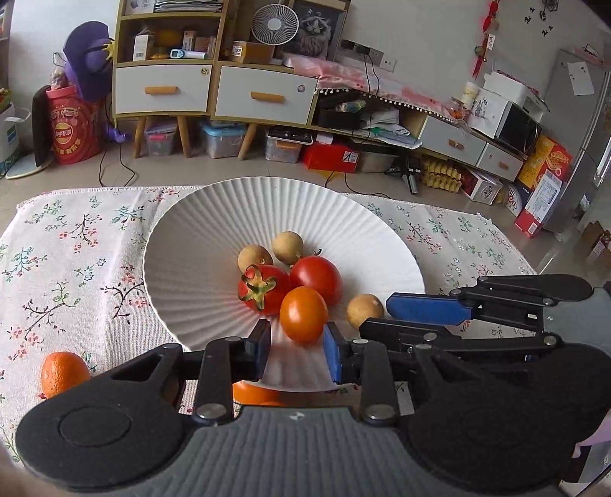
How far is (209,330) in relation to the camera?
0.510 ft

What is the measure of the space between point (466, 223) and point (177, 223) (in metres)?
0.433

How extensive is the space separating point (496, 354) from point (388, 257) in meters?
0.150

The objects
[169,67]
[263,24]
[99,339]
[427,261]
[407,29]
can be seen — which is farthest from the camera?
[407,29]

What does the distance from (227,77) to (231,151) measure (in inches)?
12.84

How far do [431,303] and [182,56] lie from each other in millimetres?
1078

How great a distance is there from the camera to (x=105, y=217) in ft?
0.791

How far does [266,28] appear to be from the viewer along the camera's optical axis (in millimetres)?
849

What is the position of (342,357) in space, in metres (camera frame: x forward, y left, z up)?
(0.104, -0.015, -0.042)

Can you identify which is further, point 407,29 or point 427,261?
point 407,29

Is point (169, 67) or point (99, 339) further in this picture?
point (169, 67)

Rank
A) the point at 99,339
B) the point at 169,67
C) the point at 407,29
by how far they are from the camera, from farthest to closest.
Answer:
1. the point at 407,29
2. the point at 169,67
3. the point at 99,339

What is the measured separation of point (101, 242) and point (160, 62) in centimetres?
87.7

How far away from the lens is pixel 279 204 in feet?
0.888

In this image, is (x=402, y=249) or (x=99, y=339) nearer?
(x=99, y=339)

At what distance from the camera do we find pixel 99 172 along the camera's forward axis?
85.2cm

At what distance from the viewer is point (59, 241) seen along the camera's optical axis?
0.202m

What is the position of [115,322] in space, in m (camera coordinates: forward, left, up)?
(0.166, 0.135, -0.051)

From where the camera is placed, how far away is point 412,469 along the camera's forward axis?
0.039 meters

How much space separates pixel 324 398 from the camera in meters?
0.167

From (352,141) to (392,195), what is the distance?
28.6 cm

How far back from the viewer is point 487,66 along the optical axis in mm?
1188

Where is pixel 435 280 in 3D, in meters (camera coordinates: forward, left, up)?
(0.295, -0.146, -0.034)
